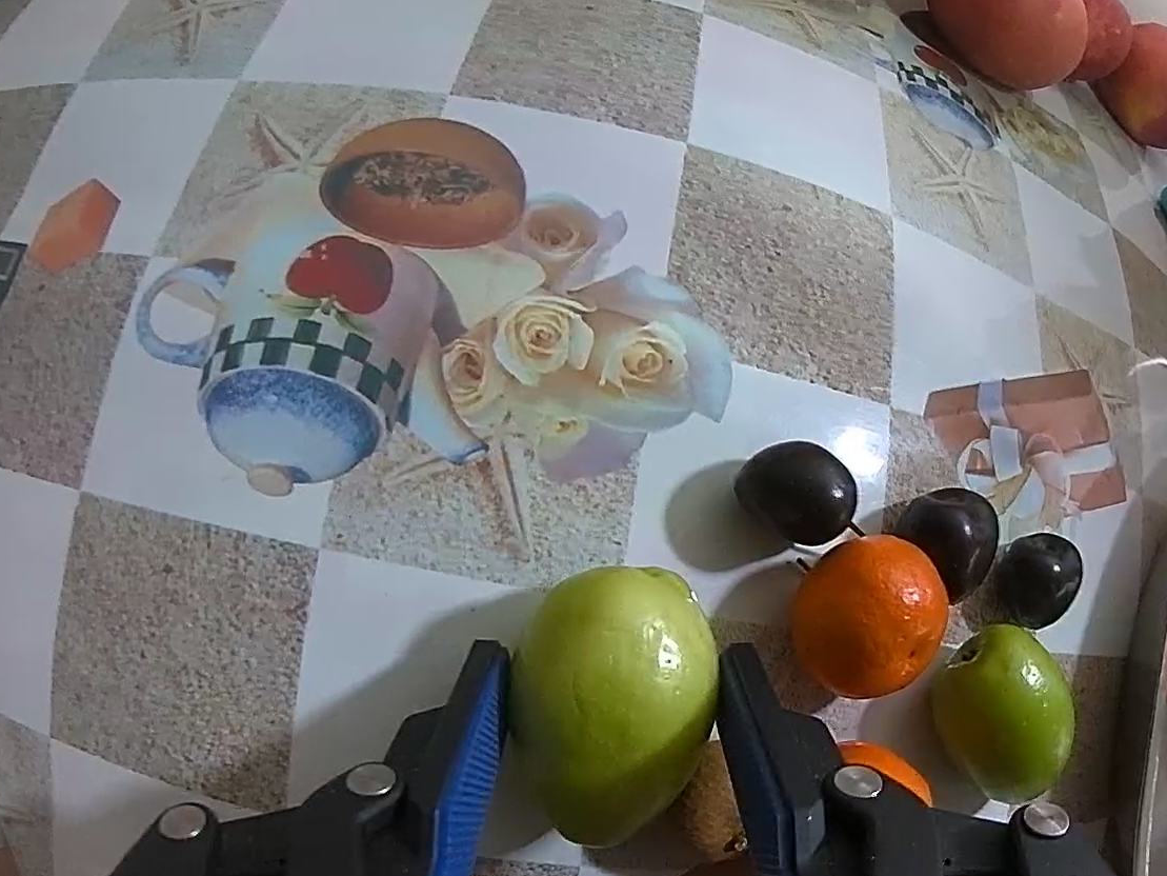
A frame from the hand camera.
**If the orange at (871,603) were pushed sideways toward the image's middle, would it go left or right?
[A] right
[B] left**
[B] left

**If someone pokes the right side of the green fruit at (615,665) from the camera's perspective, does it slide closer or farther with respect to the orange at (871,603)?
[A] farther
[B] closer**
[A] farther

